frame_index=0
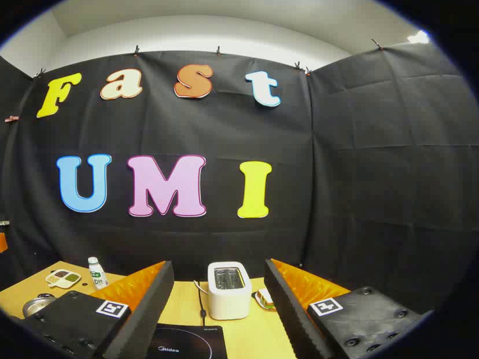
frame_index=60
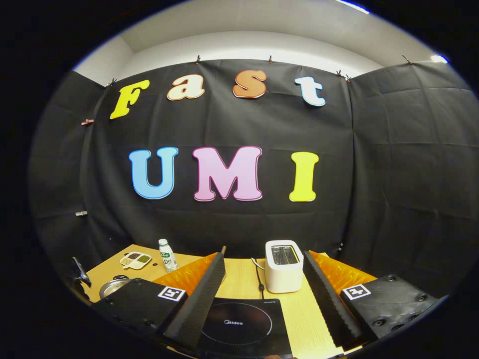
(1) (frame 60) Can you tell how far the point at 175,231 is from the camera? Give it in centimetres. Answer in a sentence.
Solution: It's 86.8 cm away.
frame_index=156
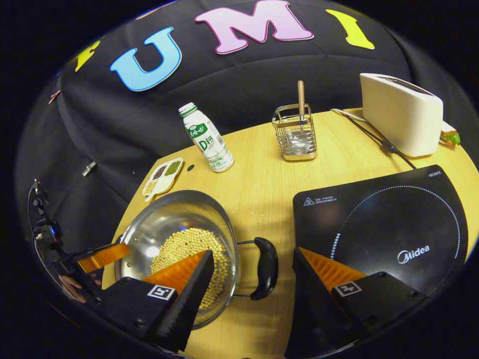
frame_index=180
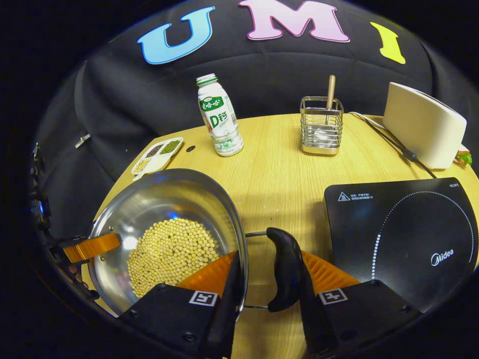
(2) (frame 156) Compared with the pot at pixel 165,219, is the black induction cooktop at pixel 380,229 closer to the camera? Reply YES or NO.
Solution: YES
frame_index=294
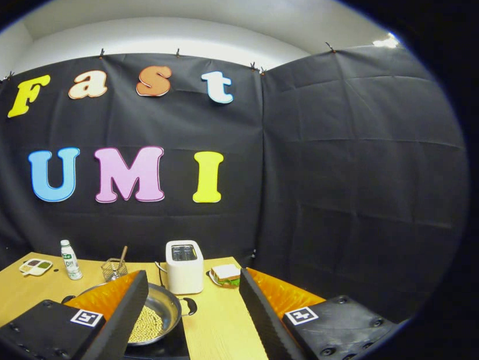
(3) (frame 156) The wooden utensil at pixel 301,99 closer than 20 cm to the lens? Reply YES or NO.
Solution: NO
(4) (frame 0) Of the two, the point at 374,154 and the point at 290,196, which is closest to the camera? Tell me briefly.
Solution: The point at 374,154, by the look of it.
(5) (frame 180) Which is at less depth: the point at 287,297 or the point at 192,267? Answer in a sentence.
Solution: The point at 287,297 is closer.
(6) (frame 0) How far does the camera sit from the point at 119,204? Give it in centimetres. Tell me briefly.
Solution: Roughly 74.8 cm.
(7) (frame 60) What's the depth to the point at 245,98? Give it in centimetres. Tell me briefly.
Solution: About 85.1 cm.
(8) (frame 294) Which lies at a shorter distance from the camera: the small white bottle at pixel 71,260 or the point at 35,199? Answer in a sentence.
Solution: The nearer one is the small white bottle at pixel 71,260.
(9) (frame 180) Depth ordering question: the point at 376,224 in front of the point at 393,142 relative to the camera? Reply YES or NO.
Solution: YES
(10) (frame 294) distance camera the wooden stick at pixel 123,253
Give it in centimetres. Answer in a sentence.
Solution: The wooden stick at pixel 123,253 sits about 58.6 cm away.
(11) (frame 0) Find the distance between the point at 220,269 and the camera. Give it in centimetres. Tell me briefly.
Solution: Close to 58.1 cm.
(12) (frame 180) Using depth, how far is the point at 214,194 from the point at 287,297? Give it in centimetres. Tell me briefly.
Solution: Somewhere around 13.8 cm.
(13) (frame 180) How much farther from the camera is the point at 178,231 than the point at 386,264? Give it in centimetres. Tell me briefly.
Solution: Around 15.0 cm deeper.
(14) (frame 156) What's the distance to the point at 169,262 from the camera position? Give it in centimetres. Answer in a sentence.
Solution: I'd say 24.5 cm.
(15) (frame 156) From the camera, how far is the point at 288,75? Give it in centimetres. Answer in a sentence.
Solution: I'd estimate 45.6 cm.
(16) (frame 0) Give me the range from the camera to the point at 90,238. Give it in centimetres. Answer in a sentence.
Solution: It's 67.7 cm away.
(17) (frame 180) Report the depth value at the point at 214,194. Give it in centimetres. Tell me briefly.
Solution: 18.0 cm.
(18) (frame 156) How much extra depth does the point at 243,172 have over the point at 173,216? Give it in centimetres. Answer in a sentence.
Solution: The point at 243,172 is 8.0 cm farther back.
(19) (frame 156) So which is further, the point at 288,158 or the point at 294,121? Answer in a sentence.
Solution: The point at 288,158 is farther.
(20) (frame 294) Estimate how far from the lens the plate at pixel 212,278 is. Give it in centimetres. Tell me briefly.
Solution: Approximately 65.3 cm.
